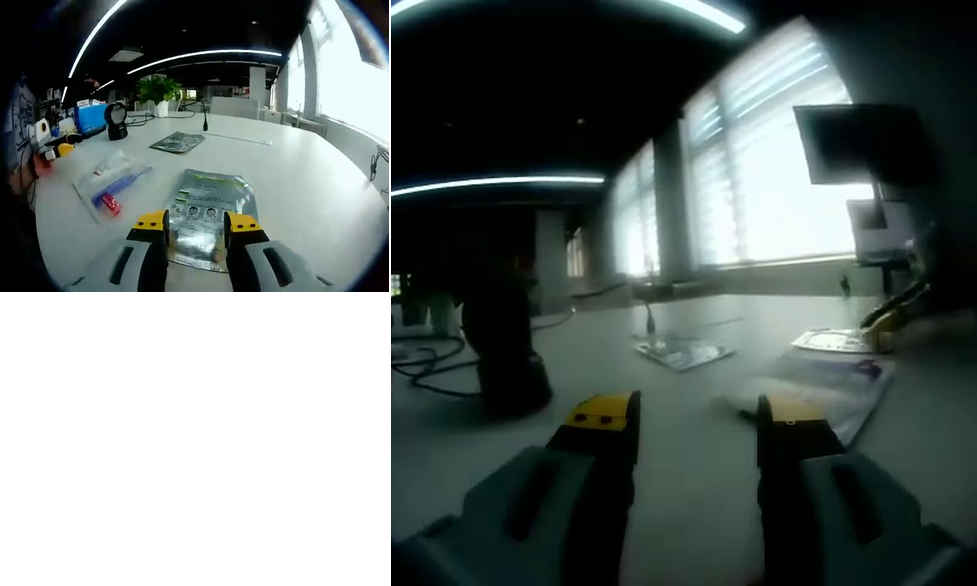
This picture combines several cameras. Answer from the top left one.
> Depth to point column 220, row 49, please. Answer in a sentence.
Seen from the camera, point column 220, row 49 lies at a depth of 2968 mm.
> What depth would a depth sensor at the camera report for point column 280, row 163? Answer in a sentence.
The distance from the camera to point column 280, row 163 is 270 mm.
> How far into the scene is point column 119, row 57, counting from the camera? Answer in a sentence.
The camera is separated from point column 119, row 57 by 2627 mm.
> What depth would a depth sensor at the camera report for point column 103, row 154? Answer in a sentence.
The distance from the camera to point column 103, row 154 is 287 mm.
